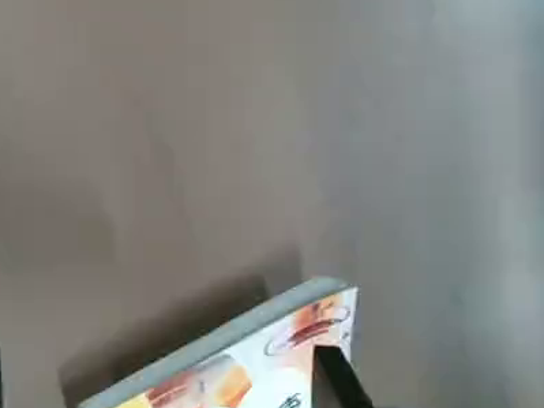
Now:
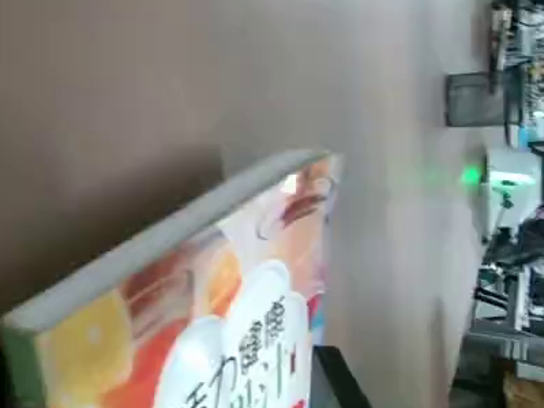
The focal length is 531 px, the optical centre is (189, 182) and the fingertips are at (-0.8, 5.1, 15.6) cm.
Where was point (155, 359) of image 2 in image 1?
out of view
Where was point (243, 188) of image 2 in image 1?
[257, 320]
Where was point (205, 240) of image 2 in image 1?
[214, 361]
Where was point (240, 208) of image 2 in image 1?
[247, 338]
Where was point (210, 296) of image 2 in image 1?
[221, 396]
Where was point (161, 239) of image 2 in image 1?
[182, 360]
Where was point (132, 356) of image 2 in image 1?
out of view
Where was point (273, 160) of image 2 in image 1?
[294, 292]
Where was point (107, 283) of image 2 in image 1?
[138, 389]
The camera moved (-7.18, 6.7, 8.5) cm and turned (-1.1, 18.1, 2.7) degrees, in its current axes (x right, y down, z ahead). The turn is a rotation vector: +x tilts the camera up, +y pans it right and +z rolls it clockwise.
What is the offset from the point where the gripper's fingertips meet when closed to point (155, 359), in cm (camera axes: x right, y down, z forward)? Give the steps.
Match in image 1: out of view, so can't triangulate
Estimated depth: about 15.9 cm
Right of the camera = (x - centre x) * depth / focal length = (155 - 189) * 15.9 / 531 = -1.0 cm
Down from the camera = (y - centre y) * depth / focal length = (359 - 182) * 15.9 / 531 = 5.3 cm
From the fingertips = (right, down, depth) - fingertips = (-1.0, 5.3, 15.9) - (-0.8, 5.1, 15.6) = (-0.2, 0.2, 0.3) cm
Between the fingers? yes
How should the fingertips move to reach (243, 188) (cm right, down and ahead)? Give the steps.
Match in image 1: (257, 320)
Lens distortion: small
Without the rotation = (257, 320) rotated by (1.1, -18.1, -2.7) degrees = (94, 311)
Parallax in x = 94 - 243 = -149 px
Pixels from centre = 94 - 189 = -95 px
Depth = (focal length * move right - pixels from centre * move ahead) / parallax = (531 * (-7.18) - (-95) * 8.5) / (-149) = (-3812.58 - (-807.5)) / (-149) = -3005.08 / (-149) = 20.2 cm
Right of the camera = (x - centre x) * depth / focal length = (243 - 189) * 20.2 / 531 = 2.1 cm
Down from the camera = (y - centre y) * depth / focal length = (188 - 182) * 20.2 / 531 = 0.2 cm
From the fingertips = (right, down, depth) - fingertips = (2.1, 0.2, 20.2) - (-0.8, 5.1, 15.6) = (2.9, -4.9, 4.6) cm
Between the fingers? no
